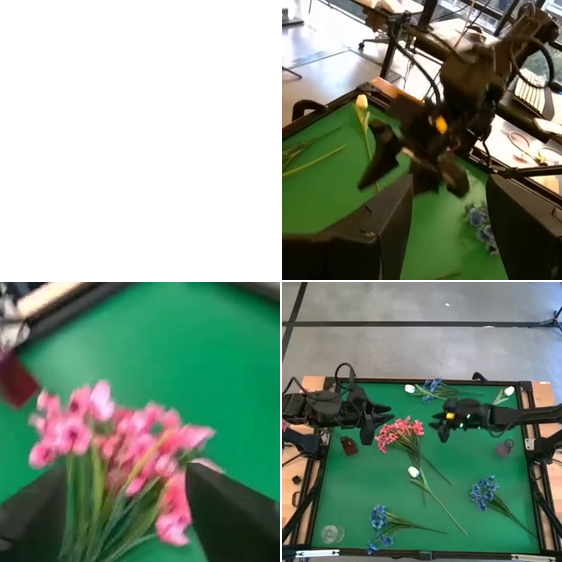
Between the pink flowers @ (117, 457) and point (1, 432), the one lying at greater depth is point (1, 432).
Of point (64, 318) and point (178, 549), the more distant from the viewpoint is point (64, 318).
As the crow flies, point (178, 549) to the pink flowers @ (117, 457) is 9.4 cm.
